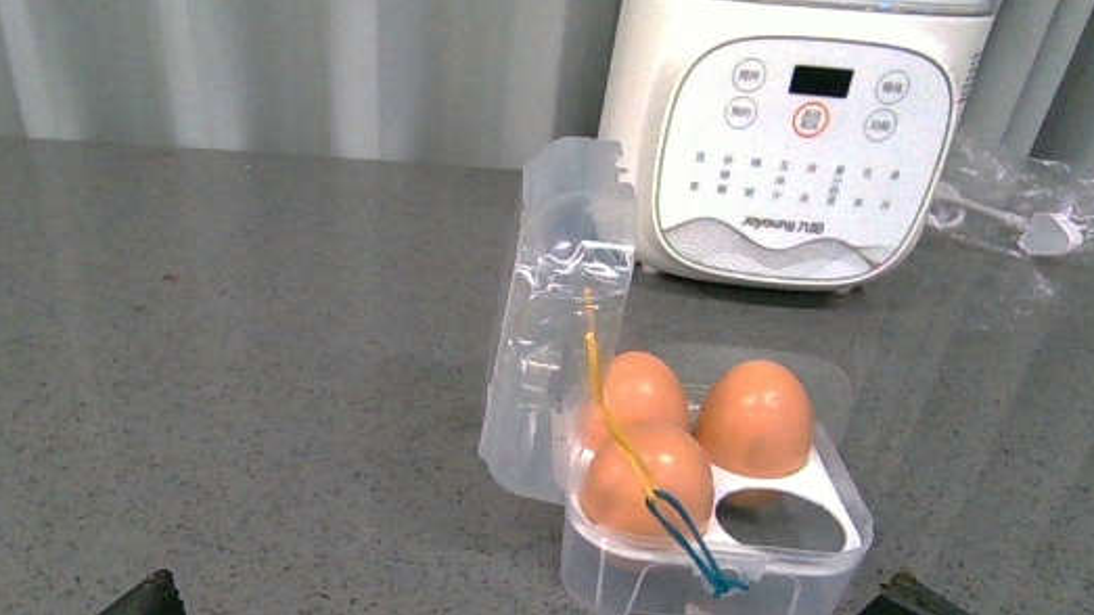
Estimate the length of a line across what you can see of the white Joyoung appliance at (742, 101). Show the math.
Real size ≈ 20.0 cm
Edge pixels: (605, 101), (963, 101)
Size in the image = 963 − 605 = 358 px
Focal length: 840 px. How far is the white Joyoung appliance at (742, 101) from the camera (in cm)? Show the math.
Depth = focal length × real size ÷ size in the image = 840 × 20.0 ÷ 358 = 46.9 cm
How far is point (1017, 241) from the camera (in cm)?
65.0
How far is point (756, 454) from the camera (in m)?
0.30
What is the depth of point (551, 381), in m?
0.27
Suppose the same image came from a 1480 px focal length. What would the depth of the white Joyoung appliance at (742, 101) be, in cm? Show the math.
Depth = focal length × real size ÷ size in the image = 1480 × 20.0 ÷ 358 = 82.7 cm
